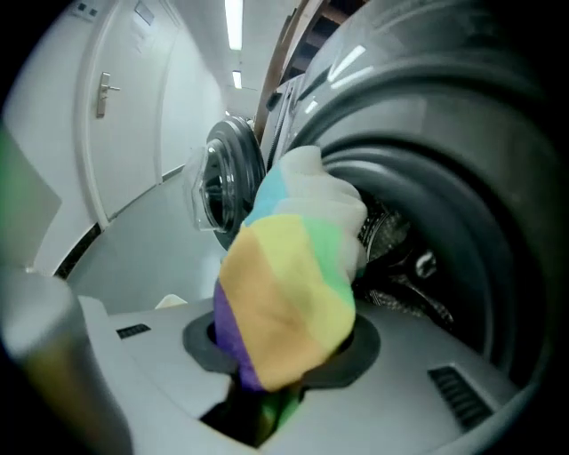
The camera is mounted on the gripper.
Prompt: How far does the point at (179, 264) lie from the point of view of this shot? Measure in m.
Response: 0.634 meters.

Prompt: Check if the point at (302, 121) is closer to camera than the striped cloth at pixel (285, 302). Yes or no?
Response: No.

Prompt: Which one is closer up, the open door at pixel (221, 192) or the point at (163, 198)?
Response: The open door at pixel (221, 192).

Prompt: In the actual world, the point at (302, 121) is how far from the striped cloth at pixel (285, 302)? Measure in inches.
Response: 8.4 inches.

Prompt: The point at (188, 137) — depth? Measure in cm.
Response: 192.7 centimeters.

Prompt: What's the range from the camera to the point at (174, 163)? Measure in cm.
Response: 169.4 centimeters.

